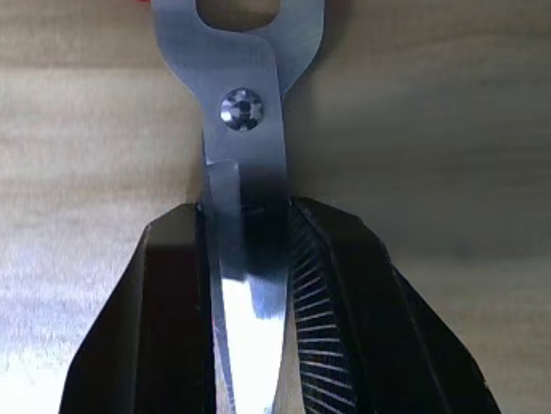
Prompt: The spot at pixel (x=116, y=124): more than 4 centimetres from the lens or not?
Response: yes

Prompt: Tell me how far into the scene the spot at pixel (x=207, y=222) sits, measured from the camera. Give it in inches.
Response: around 3.9 inches

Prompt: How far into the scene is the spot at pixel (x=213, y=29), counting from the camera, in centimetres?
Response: around 9.2 centimetres

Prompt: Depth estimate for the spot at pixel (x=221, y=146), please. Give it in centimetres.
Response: around 9.7 centimetres

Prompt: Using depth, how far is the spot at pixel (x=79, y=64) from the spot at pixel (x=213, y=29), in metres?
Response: around 0.023 metres

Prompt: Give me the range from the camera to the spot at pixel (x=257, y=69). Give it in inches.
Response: around 3.7 inches

